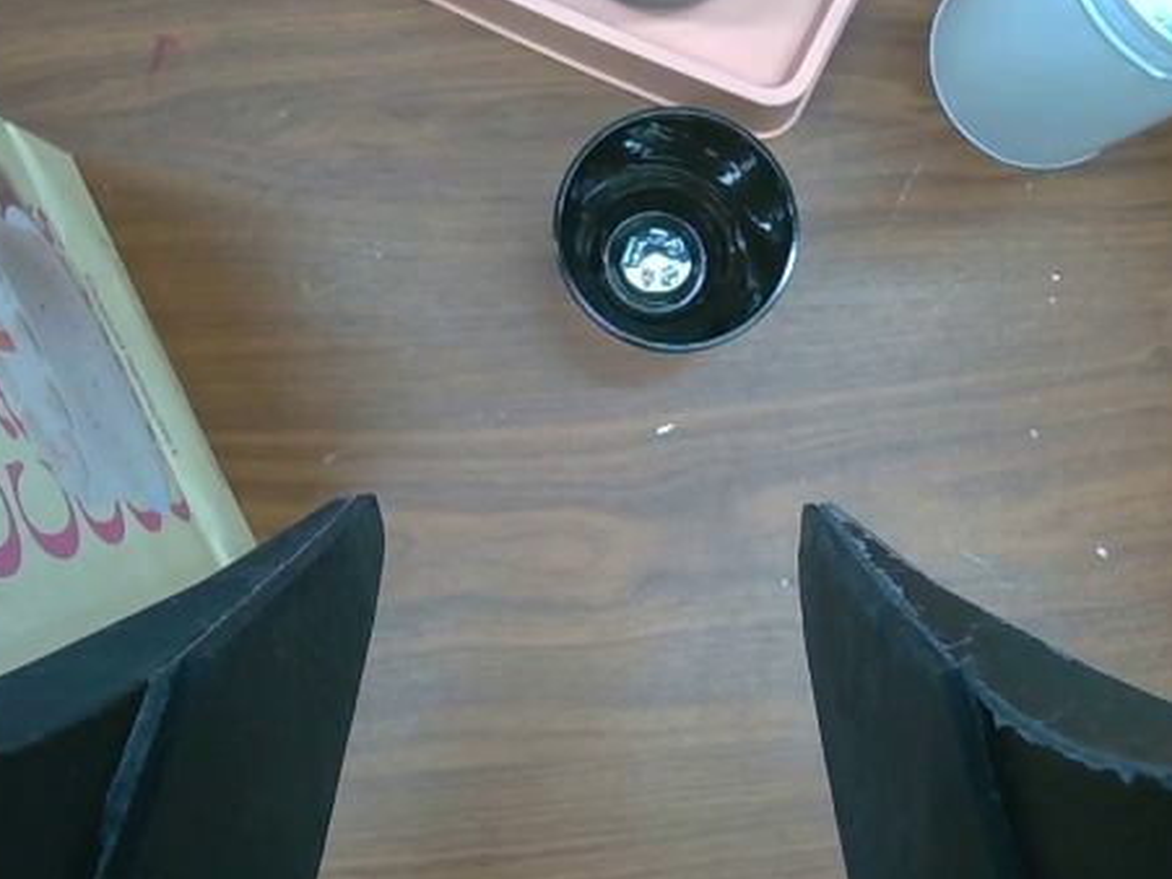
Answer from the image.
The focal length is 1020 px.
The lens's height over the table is 46.2 centimetres.
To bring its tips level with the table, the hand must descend 31.2 centimetres.
